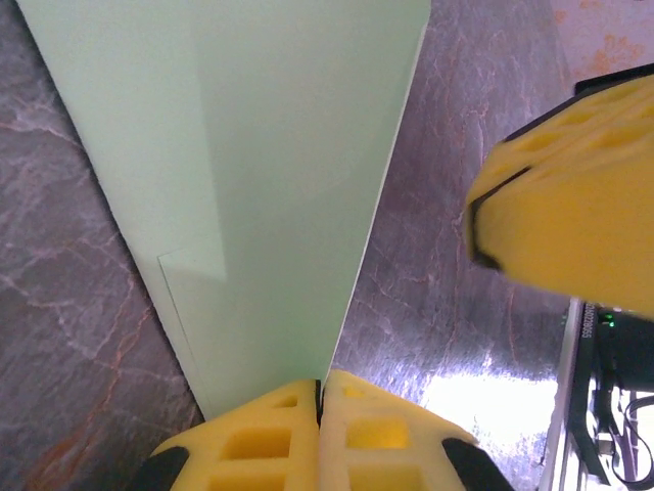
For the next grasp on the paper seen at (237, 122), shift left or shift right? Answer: Left, judging by the image.
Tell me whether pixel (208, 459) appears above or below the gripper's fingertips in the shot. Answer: Pixel (208, 459) appears below the gripper's fingertips in the shot.
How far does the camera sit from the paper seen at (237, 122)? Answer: 3.9 in or so.
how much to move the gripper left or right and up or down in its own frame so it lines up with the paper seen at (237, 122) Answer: You'd move 0.9 in left and 2.2 in up.
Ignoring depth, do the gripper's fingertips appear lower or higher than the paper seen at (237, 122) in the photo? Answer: In the photo, the gripper's fingertips appear lower than the paper seen at (237, 122).
